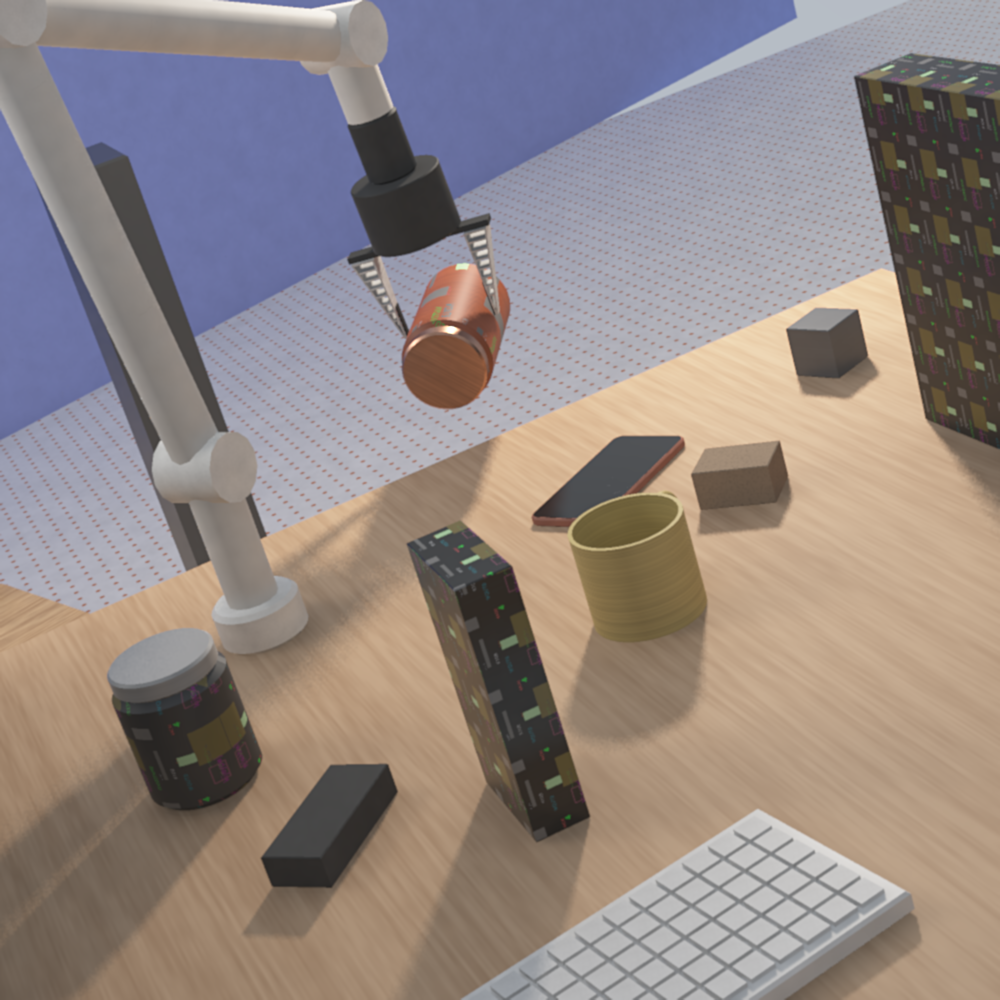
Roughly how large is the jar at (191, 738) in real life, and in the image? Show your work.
Physical size ≈ 12.4 cm
Endpoints: (150, 636), (217, 802)
Size in pixels = √((217 - 150)² + (802 - 636)²) = 179 px
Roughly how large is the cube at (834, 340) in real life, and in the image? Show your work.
Physical size ≈ 6.4 cm
Endpoints: (791, 350), (863, 334)
Size in pixels = √((863 - 791)² + (350 - 334)²) = 74 px
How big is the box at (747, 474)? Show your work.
Physical size ≈ 7.4 cm
Endpoints: (692, 480), (786, 470)
Size in pixels = √((786 - 692)² + (480 - 470)²) = 95 px
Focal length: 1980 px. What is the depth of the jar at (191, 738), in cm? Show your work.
Distance = focal length × physical size / size in pixels = 1980 × 12.4 / 179 = 137.2 cm
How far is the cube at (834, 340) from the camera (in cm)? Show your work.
Distance = focal length × physical size / size in pixels = 1980 × 6.4 / 74 = 171.2 cm
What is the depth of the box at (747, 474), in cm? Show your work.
Distance = focal length × physical size / size in pixels = 1980 × 7.4 / 95 = 154.2 cm
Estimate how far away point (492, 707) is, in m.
1.171
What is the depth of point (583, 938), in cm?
108.5
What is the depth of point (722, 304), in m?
4.602
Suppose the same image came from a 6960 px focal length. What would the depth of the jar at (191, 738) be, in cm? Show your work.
Distance = focal length × physical size / size in pixels = 6960 × 12.4 / 179 = 482.1 cm
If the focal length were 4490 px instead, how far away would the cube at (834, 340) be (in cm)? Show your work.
Distance = focal length × physical size / size in pixels = 4490 × 6.4 / 74 = 388.3 cm
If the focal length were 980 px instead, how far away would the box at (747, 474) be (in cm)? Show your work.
Distance = focal length × physical size / size in pixels = 980 × 7.4 / 95 = 76.3 cm
